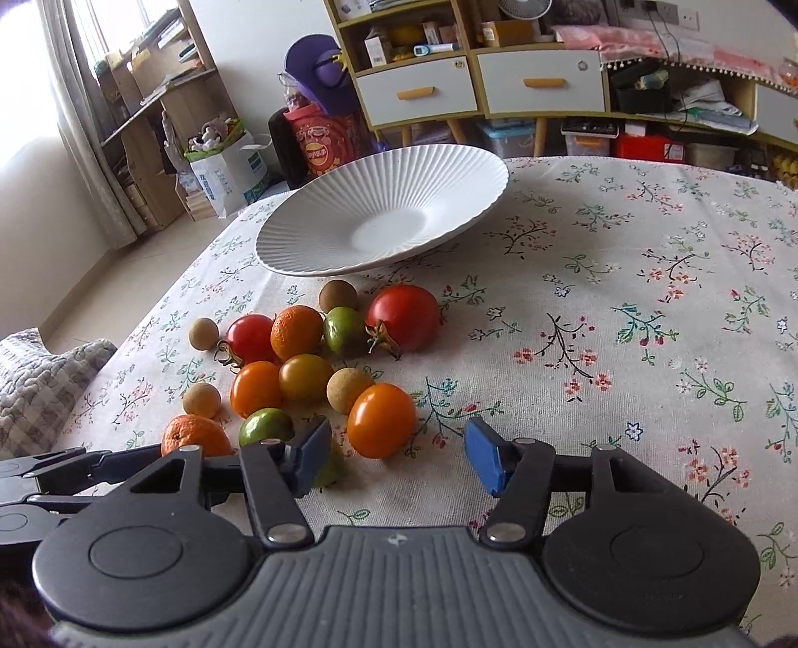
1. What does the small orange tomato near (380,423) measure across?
~2.9 centimeters
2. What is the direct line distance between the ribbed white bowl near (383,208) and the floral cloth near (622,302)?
~22.1 centimeters
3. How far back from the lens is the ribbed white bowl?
~32.5 centimeters
